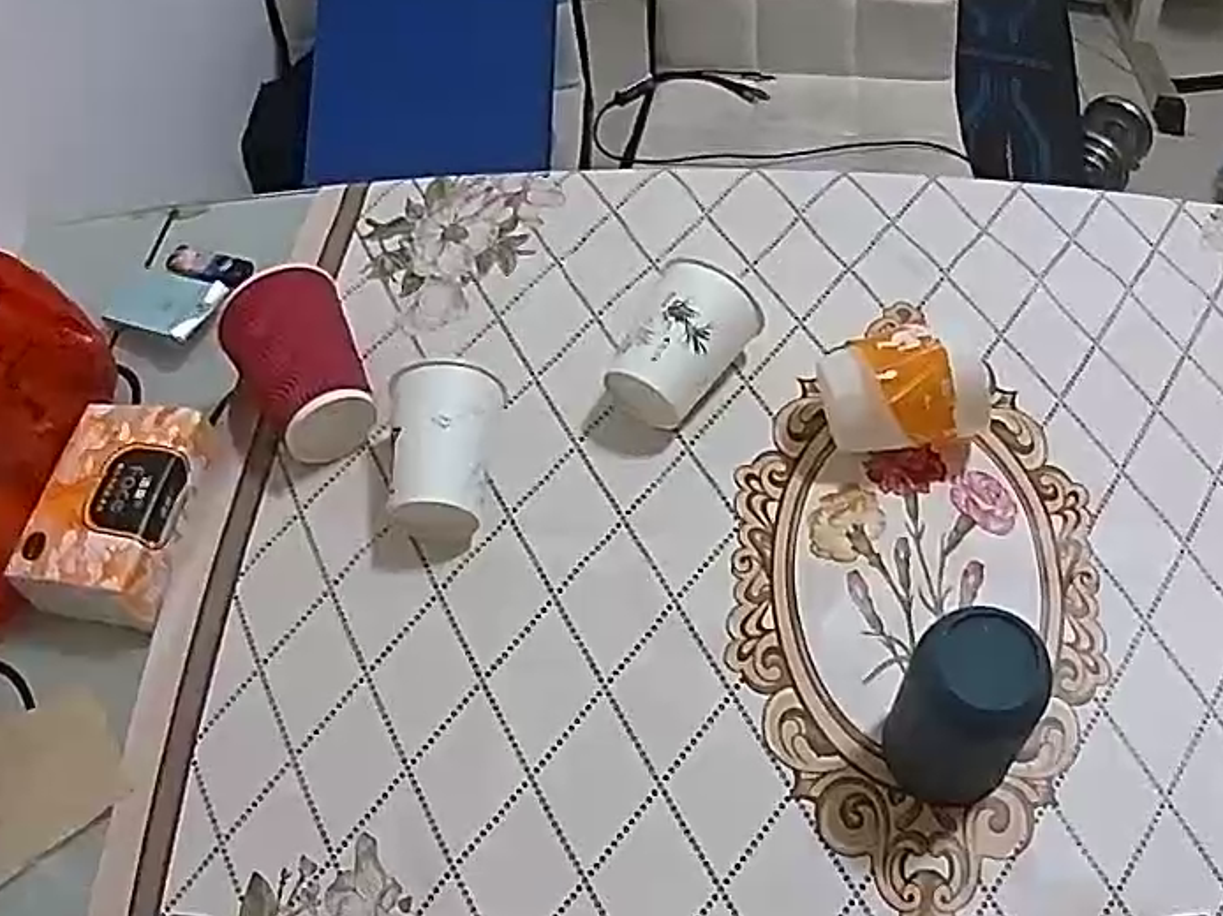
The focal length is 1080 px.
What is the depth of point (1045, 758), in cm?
54.0
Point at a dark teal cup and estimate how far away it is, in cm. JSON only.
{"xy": [970, 700], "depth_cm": 44.1}
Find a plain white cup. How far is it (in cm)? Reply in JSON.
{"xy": [437, 448], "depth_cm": 58.3}
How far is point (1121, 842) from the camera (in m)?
0.52
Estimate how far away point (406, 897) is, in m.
0.52
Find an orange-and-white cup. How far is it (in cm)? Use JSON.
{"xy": [896, 397], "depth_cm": 57.8}
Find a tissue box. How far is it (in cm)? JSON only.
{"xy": [110, 511], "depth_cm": 57.7}
